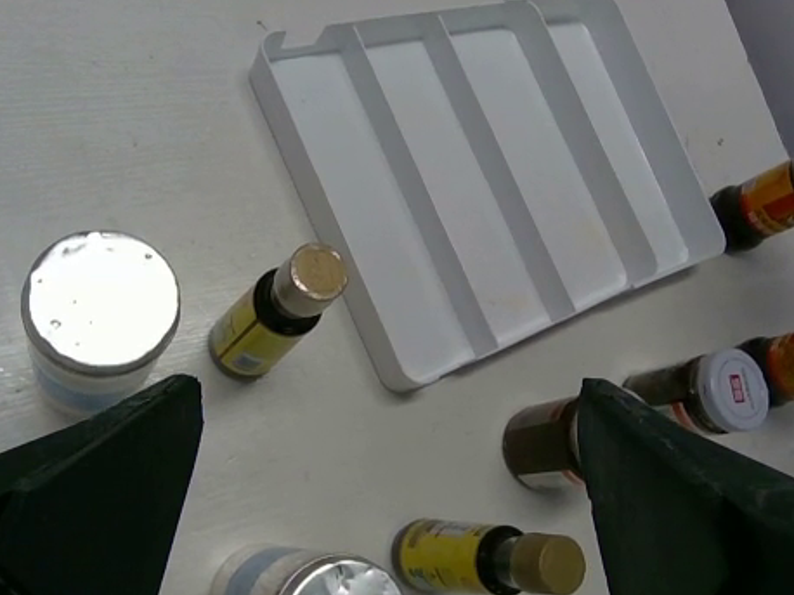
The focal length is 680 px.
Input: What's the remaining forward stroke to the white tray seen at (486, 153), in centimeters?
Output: 37
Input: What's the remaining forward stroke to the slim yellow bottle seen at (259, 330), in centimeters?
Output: 13
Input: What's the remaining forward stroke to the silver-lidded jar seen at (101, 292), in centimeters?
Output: 9
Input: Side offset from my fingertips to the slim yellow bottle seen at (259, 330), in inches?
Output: 3 left
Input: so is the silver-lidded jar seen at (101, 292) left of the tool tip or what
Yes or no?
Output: yes
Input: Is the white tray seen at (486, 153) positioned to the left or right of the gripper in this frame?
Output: right
